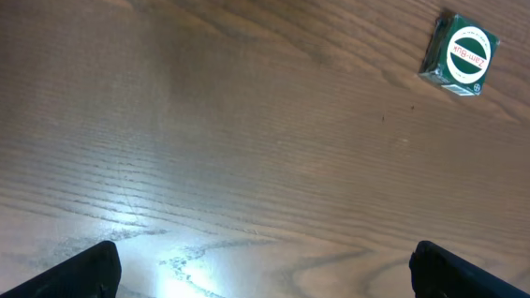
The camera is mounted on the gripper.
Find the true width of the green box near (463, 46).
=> 2.6 in.
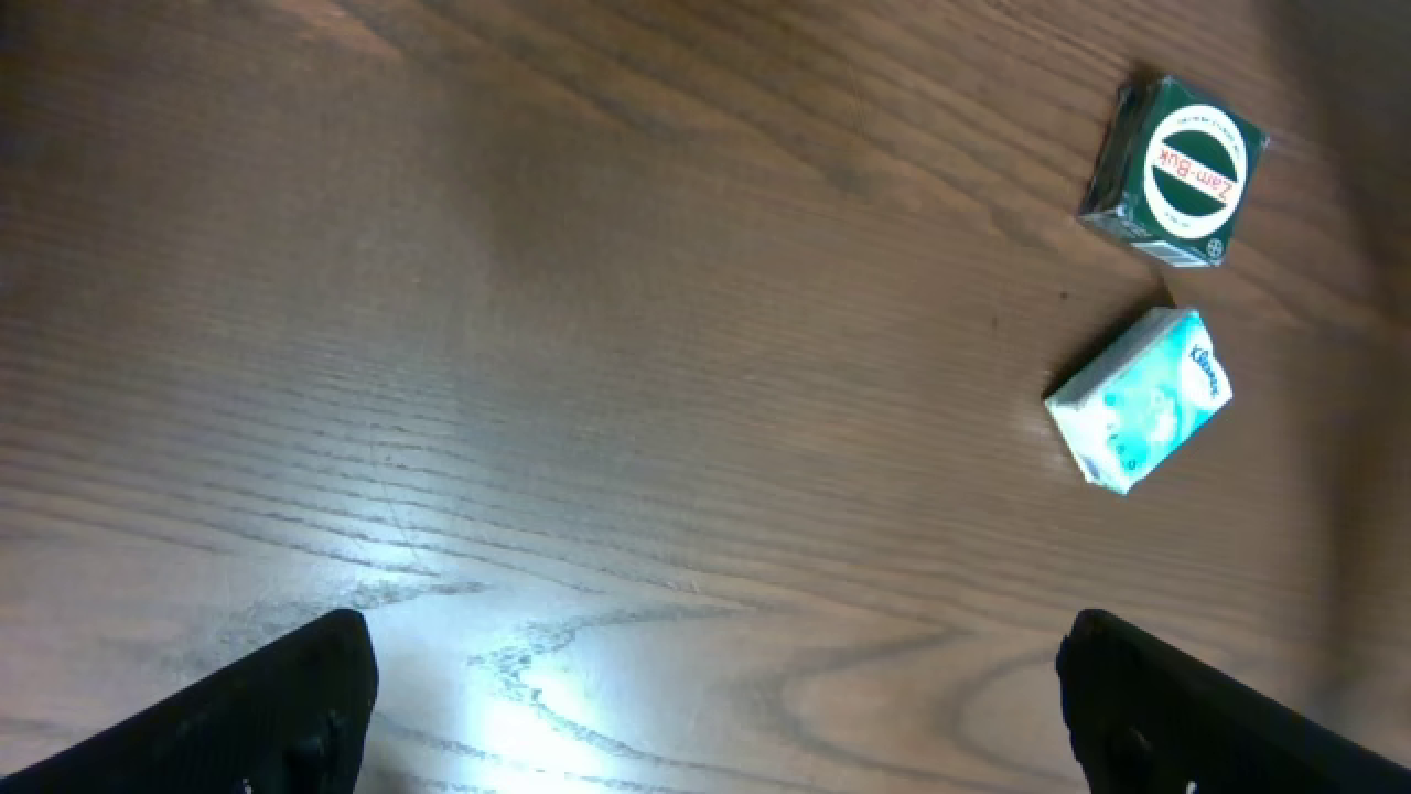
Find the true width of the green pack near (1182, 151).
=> 2.5 in.
